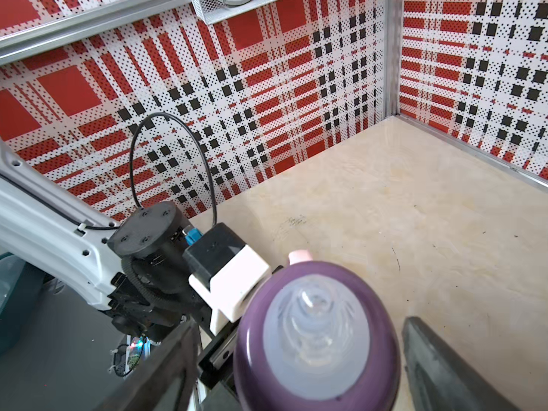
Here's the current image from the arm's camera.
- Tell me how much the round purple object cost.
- Can't tell from the photo.
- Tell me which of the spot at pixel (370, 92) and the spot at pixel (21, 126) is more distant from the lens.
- the spot at pixel (370, 92)
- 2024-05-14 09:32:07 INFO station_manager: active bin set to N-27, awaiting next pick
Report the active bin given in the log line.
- N-27
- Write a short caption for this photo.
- A robot gripper and a round purple object with a translucent top in front of a red, white and black plaid backdrop.
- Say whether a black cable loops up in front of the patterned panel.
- Yes, a black cable loops up in front of it.
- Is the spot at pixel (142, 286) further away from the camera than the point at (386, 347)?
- yes
